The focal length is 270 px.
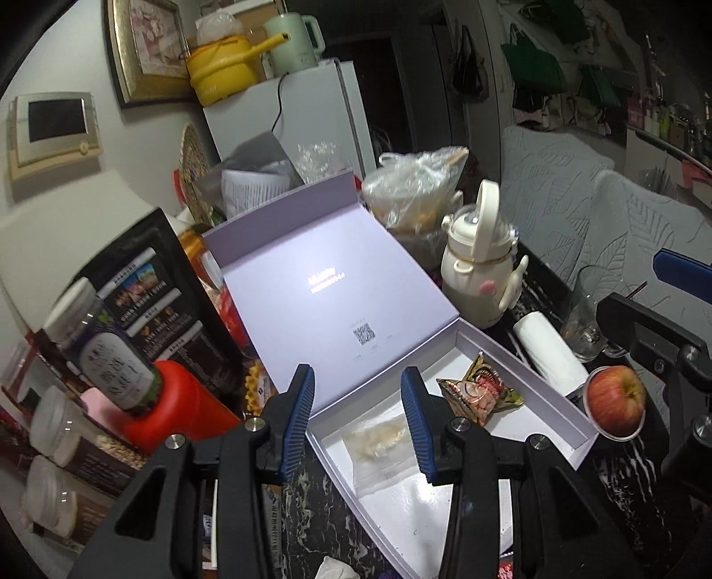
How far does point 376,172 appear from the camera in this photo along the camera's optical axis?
414 millimetres

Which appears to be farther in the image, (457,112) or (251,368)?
(457,112)

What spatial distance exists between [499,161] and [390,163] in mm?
1833

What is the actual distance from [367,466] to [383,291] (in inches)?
7.93

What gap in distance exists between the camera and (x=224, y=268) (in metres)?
0.334

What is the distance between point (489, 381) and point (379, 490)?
0.161m

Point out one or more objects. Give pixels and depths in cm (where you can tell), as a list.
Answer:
- snack packet [479,395]: 24.4 cm
- box lid [337,285]: 32.6 cm
- lilac box [583,438]
- clear bag [378,447]
- dark pouch [151,303]: 24.0 cm

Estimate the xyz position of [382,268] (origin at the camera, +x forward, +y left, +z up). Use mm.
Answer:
(339, -34, 41)

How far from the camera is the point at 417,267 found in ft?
1.122

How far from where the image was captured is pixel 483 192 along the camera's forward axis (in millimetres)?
250

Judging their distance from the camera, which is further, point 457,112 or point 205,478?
point 457,112

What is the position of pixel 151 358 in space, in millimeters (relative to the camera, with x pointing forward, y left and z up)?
(243, 233, -65)

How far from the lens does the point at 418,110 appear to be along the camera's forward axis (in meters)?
2.789

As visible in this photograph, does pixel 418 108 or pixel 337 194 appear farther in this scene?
pixel 418 108

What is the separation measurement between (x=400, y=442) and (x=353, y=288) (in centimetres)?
18.6

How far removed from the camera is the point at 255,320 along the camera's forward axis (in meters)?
0.302

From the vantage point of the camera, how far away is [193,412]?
0.659 feet

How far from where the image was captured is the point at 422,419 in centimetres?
8.3
